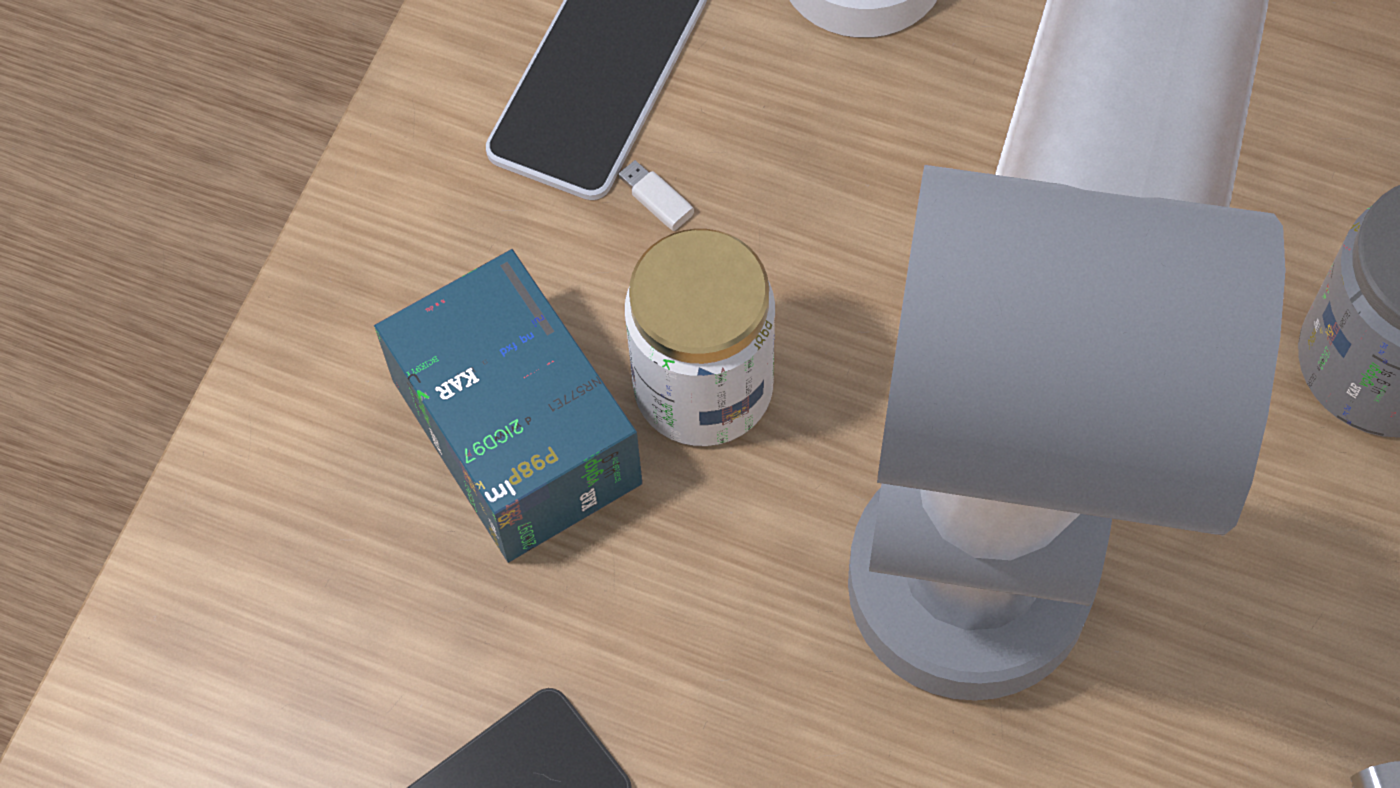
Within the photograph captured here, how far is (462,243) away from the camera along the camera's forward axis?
1185 mm

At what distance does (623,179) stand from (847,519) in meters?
0.22

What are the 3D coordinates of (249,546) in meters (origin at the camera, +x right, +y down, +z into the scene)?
(-0.222, 0.075, 1.117)

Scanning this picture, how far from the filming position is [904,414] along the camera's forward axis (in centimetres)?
59.4

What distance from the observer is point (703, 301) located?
3.434 ft

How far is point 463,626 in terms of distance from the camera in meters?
1.10

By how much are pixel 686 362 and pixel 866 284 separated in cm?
15.9

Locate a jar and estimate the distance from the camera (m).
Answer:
(701, 336), 1.039 m

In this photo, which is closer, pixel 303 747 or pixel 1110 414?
pixel 1110 414

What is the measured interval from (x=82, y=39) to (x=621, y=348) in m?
1.29

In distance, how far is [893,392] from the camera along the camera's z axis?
0.59 meters

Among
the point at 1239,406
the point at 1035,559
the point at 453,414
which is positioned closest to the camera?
the point at 1239,406

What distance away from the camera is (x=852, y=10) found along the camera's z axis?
1207 millimetres

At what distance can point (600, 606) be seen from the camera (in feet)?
3.61

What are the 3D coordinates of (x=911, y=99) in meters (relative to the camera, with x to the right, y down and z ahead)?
(0.114, -0.158, 1.216)

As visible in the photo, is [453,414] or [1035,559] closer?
[1035,559]

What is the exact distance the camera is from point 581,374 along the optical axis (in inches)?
42.49

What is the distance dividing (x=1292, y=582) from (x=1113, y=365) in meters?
0.56
